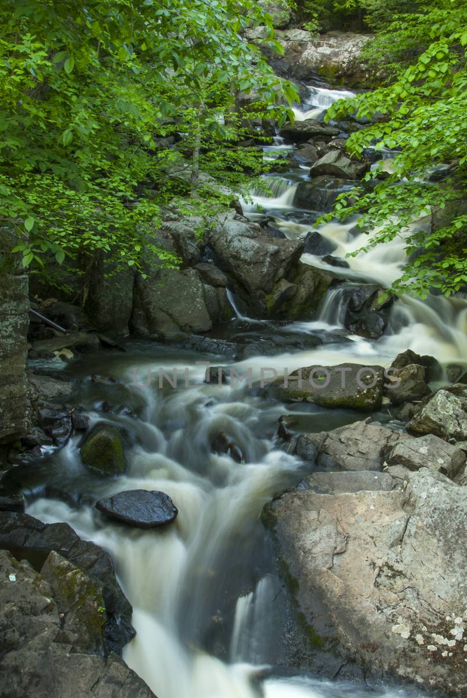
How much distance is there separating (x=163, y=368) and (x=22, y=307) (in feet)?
10.5

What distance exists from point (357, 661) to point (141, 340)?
7065 millimetres

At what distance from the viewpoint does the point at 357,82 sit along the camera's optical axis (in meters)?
22.7

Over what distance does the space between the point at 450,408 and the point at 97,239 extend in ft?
16.1

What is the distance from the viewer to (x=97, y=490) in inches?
244

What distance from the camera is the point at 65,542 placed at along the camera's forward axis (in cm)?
498

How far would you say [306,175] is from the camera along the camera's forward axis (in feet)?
52.6

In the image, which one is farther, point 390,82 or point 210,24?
point 390,82

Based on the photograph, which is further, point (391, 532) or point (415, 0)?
point (415, 0)

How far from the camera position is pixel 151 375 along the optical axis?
880 centimetres

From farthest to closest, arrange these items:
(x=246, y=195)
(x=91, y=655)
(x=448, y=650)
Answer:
1. (x=246, y=195)
2. (x=448, y=650)
3. (x=91, y=655)

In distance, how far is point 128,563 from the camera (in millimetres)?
5296

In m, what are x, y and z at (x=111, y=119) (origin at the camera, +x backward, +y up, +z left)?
(-7.53, 2.88, 1.53)

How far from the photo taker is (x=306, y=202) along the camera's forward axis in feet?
47.7

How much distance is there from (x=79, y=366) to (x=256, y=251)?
4.27 meters

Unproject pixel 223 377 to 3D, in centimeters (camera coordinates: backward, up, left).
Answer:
(-881, -44, 14)

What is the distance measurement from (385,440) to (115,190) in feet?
19.3

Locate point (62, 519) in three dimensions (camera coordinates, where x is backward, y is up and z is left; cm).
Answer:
(-578, -169, 169)

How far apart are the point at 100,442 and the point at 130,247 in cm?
451

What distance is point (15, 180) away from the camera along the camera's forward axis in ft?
21.1

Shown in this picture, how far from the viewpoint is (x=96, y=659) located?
11.4 ft

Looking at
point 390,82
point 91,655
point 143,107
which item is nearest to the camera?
point 91,655

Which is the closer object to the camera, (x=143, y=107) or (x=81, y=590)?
(x=81, y=590)
